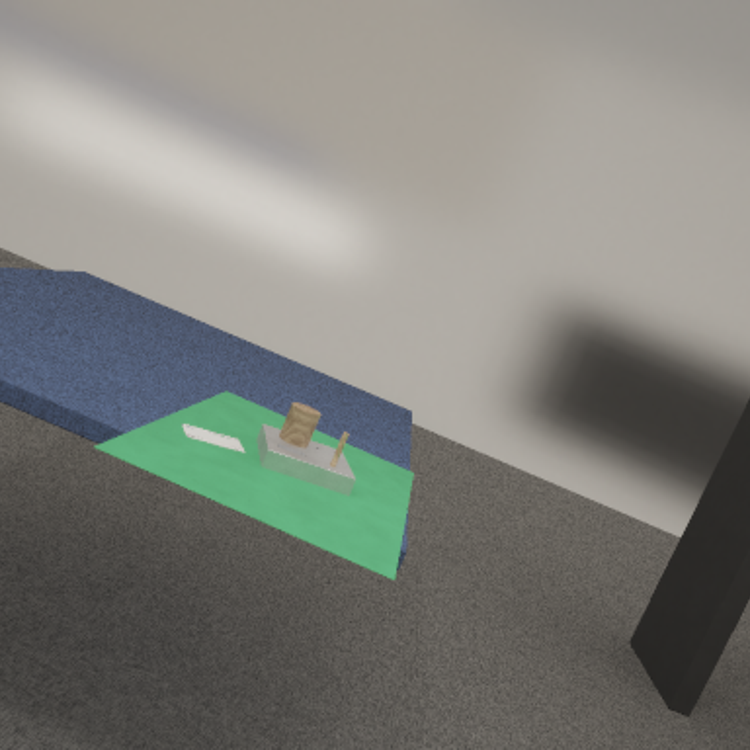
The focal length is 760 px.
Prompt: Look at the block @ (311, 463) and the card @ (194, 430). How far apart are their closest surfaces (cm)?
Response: 2.2

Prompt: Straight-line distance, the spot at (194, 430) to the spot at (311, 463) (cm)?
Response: 17.3

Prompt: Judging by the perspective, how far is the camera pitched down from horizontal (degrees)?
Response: 7

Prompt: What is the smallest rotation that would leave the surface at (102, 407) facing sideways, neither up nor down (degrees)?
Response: 90

